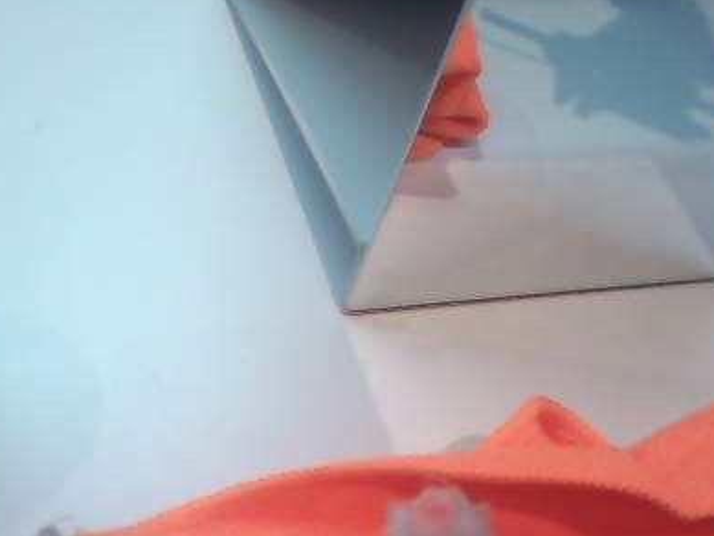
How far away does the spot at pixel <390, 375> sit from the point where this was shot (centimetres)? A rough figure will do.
30 centimetres.

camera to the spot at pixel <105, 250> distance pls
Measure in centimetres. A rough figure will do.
29 centimetres.

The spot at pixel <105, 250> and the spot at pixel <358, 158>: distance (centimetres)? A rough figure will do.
10 centimetres.

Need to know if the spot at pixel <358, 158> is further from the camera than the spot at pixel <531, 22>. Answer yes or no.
Yes.

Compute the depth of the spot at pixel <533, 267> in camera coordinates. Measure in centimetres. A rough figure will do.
33 centimetres.

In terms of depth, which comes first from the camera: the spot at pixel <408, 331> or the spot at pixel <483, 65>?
The spot at pixel <483, 65>.

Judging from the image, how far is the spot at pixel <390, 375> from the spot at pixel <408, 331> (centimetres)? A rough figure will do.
2 centimetres.

